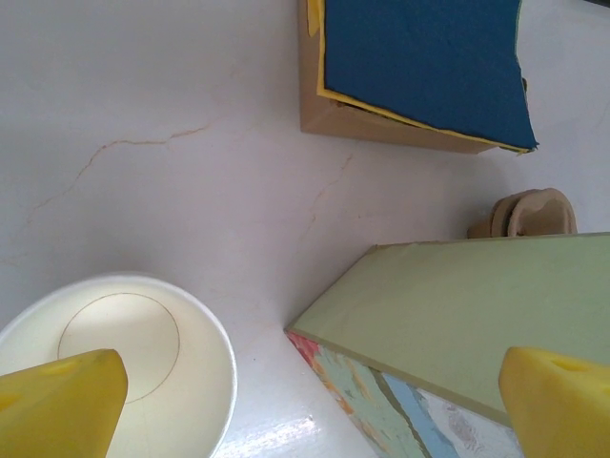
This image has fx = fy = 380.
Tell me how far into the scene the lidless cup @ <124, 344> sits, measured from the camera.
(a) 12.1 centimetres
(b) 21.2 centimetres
b
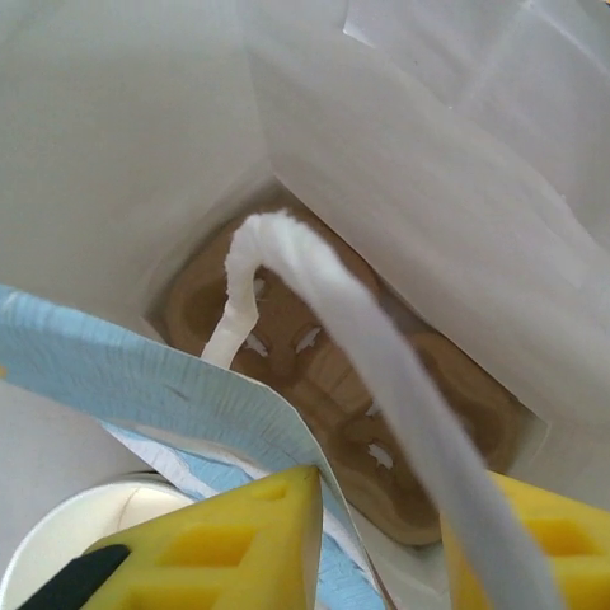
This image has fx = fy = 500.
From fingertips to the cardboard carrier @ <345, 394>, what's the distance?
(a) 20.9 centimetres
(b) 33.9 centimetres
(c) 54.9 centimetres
a
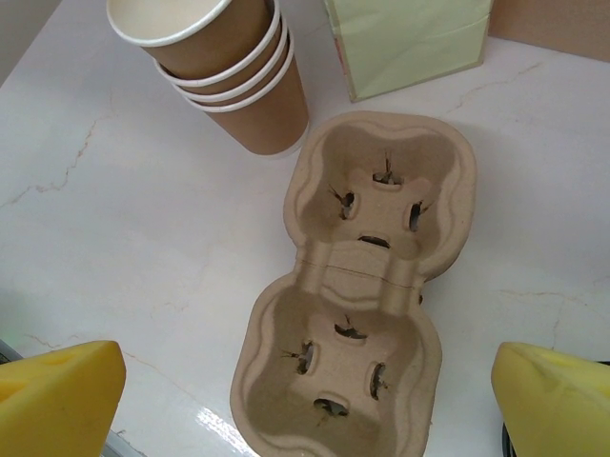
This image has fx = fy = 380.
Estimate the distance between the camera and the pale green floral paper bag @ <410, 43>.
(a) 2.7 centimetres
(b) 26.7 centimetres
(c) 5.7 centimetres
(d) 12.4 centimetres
b
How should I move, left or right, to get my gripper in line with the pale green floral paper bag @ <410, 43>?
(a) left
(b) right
b
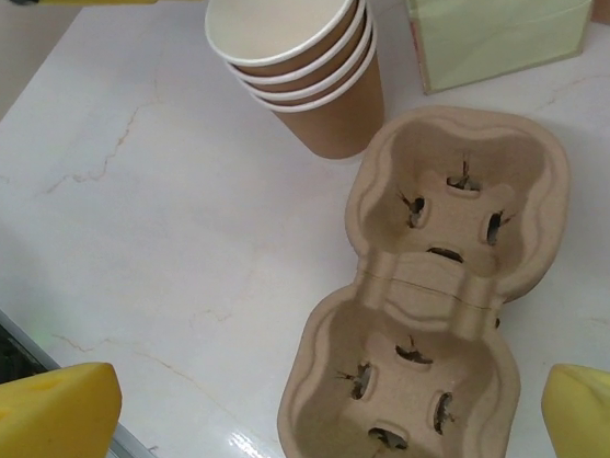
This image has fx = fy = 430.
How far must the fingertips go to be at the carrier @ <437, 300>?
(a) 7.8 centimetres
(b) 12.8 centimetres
b
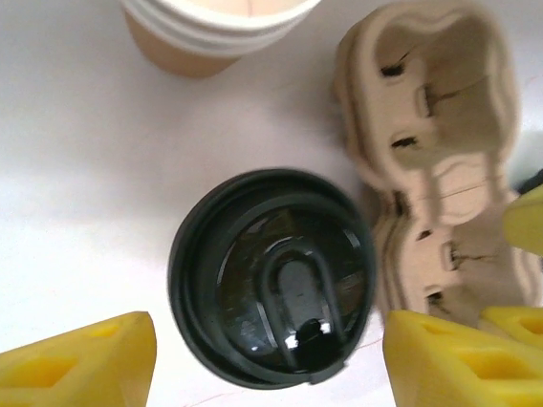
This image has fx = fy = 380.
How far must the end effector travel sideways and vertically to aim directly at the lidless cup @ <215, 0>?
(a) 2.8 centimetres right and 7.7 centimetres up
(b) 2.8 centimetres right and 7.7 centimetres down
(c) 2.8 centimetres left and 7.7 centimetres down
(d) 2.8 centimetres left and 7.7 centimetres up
d
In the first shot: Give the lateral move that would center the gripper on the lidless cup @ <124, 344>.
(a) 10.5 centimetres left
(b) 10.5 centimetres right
a
